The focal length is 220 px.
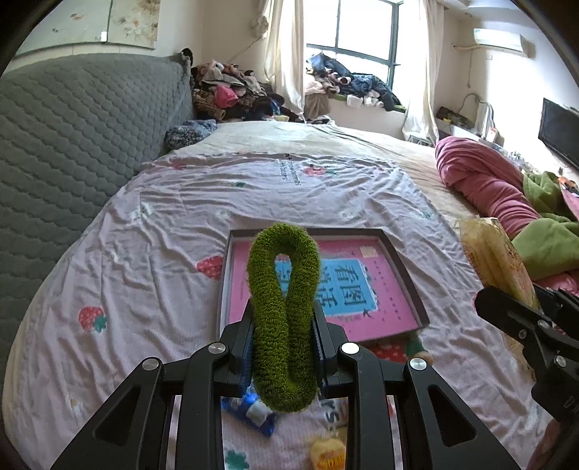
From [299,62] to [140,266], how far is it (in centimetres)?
247.1

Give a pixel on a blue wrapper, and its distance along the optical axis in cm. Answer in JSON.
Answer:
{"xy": [253, 412], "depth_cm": 19.3}

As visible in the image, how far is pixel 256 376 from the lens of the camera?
3.22 inches

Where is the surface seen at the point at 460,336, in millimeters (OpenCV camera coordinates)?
(296, 151, 271)

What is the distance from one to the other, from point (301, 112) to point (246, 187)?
1.907 meters

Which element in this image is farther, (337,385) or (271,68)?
(271,68)

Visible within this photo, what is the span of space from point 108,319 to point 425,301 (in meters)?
0.542

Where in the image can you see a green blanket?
(543,246)

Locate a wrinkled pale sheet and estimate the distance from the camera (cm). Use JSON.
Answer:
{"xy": [119, 275], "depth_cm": 33.3}

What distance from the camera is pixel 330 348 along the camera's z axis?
0.080 metres

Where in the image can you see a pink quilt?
[485, 184]

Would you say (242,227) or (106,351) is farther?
(242,227)

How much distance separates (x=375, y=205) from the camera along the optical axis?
0.531 metres

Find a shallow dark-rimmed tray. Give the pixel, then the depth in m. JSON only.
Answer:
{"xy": [405, 275], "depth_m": 0.349}

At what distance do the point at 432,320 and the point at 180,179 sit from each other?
0.717 m

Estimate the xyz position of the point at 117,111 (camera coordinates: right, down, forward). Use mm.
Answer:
(-645, -523, 548)

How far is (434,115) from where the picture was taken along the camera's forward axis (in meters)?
1.931

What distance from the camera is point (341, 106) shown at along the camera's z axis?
7.346ft

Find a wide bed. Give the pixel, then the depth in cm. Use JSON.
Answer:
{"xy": [152, 260], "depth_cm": 37.1}

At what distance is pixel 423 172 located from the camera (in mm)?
844

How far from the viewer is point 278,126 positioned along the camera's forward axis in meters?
1.252

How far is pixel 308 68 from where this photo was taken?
2.020 meters

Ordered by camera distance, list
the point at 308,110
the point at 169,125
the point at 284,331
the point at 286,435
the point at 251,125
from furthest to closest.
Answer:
1. the point at 308,110
2. the point at 251,125
3. the point at 169,125
4. the point at 286,435
5. the point at 284,331
